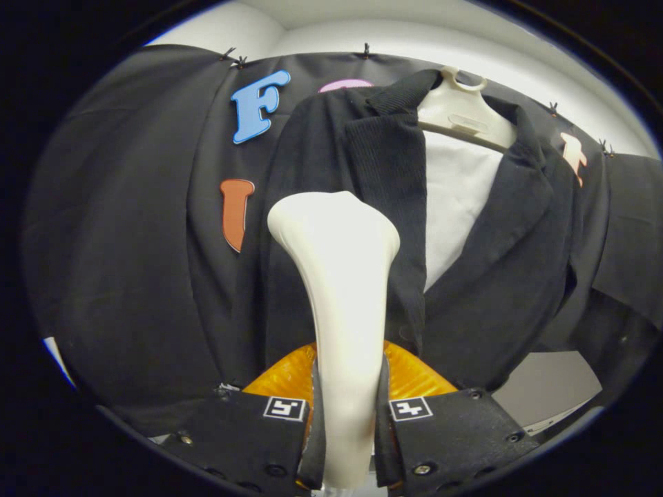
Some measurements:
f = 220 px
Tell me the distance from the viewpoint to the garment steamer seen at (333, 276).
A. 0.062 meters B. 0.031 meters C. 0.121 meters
C
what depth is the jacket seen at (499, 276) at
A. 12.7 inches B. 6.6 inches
B
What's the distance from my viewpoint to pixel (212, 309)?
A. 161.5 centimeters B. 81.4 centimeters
B
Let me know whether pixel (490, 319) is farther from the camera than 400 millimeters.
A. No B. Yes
A
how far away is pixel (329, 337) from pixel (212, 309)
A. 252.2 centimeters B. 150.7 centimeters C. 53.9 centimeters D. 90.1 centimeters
D
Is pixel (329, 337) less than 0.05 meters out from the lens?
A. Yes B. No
B
